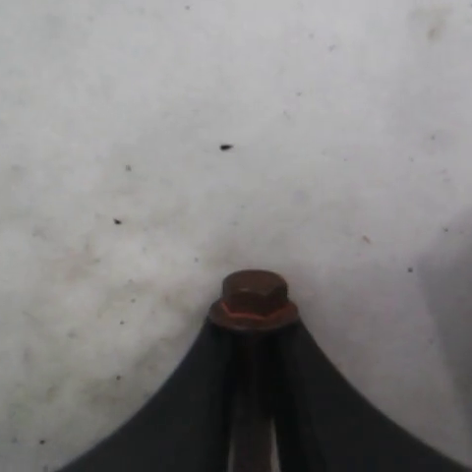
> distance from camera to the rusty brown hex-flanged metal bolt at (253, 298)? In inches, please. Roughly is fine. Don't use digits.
four inches
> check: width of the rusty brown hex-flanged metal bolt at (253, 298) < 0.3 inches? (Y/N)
N
